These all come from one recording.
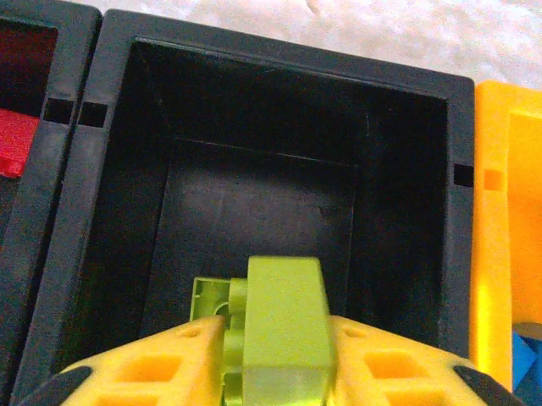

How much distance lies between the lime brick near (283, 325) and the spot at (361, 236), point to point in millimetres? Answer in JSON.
{"result_mm": 98}
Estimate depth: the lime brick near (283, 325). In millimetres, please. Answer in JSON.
{"result_mm": 75}
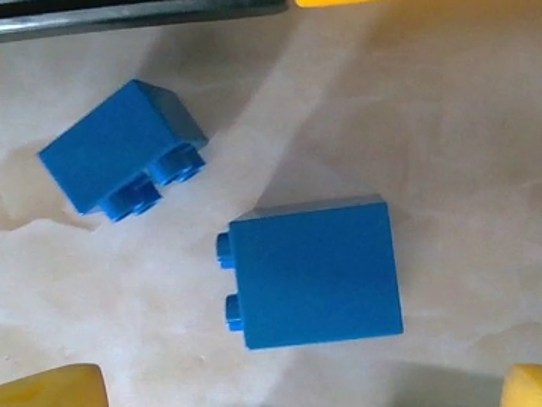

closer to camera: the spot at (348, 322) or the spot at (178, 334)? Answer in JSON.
{"result": "spot at (348, 322)"}
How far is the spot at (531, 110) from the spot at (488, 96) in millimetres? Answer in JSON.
{"result_mm": 13}
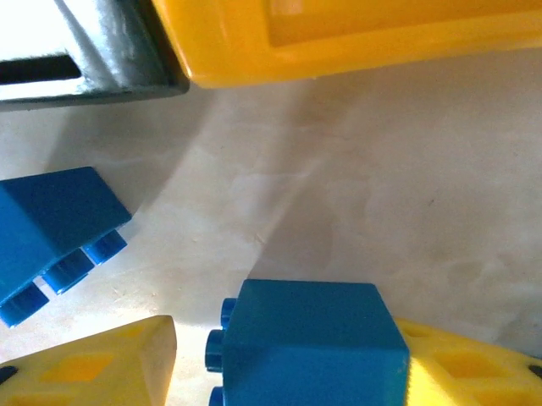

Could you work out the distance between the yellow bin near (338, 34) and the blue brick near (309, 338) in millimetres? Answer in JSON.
{"result_mm": 57}
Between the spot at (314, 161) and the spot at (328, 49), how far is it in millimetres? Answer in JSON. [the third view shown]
{"result_mm": 39}
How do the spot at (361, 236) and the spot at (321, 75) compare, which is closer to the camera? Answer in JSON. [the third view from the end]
{"result": "spot at (321, 75)"}
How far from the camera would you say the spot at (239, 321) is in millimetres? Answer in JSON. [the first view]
{"result_mm": 86}
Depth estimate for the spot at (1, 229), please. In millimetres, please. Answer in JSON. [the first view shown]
{"result_mm": 155}
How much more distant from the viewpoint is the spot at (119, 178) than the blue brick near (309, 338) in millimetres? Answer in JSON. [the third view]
{"result_mm": 27}
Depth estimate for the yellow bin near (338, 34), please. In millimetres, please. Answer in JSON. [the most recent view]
{"result_mm": 51}
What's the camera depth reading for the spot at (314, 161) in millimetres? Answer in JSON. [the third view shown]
{"result_mm": 91}
